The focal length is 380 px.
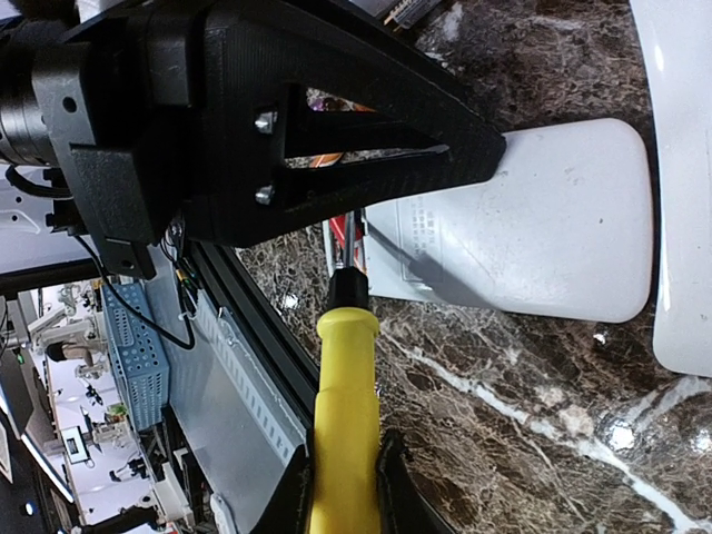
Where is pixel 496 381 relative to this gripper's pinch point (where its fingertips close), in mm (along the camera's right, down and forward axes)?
(56, -9, 38)

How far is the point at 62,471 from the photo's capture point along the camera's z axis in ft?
7.850

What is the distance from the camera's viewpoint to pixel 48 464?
2.324 meters

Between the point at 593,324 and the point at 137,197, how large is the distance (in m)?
0.127

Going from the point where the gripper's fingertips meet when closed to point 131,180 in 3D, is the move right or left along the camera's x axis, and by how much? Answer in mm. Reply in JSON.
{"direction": "left", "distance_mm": 42}

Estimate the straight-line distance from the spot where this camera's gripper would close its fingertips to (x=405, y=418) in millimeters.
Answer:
87

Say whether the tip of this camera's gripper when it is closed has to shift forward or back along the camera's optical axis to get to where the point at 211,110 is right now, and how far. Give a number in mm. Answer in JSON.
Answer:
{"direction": "back", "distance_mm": 23}

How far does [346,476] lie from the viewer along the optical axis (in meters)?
0.075

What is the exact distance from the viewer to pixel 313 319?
0.220 metres

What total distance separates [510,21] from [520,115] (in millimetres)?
34

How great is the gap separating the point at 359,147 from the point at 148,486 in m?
3.699

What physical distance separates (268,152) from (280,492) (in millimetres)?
73

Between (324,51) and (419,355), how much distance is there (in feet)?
0.421

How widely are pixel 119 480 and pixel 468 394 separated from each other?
3.683 m

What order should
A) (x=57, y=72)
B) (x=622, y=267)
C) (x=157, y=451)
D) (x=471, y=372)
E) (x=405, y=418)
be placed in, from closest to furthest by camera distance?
(x=57, y=72)
(x=622, y=267)
(x=471, y=372)
(x=405, y=418)
(x=157, y=451)

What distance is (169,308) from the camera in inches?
19.90

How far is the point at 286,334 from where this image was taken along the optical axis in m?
0.248

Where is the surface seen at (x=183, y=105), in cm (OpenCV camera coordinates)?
(-3.2, -3.2, 6.5)

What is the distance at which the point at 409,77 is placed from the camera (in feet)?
0.252

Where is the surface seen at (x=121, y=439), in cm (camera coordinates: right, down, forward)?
(-178.7, 137.8, 247.0)

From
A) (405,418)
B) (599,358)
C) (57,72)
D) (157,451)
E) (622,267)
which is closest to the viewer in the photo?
(57,72)

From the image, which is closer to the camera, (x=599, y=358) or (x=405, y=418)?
(x=599, y=358)

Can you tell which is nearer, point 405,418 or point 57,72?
point 57,72

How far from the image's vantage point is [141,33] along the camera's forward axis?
0.054 m

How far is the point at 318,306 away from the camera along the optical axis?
213 mm

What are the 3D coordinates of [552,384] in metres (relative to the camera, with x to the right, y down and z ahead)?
(0.071, 0.040, 0.114)

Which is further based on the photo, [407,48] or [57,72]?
[407,48]
